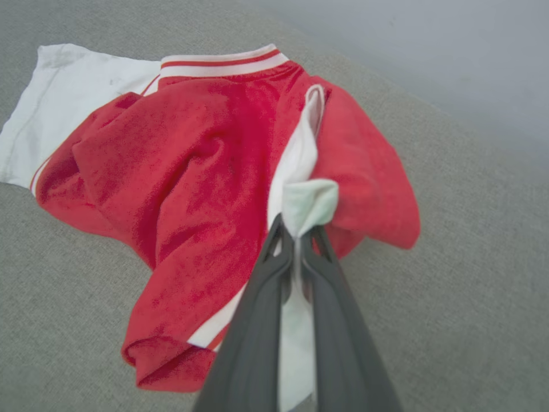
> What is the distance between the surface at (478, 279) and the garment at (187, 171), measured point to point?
0.21 m
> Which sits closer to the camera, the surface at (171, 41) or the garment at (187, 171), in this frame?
The garment at (187, 171)
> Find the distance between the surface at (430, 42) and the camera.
0.35 m
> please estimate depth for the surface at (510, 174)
0.23 m
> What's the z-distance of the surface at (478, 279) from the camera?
0.19 m
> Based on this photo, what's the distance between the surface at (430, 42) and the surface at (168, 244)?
0.41 m
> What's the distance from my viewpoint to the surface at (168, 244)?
0.16 m
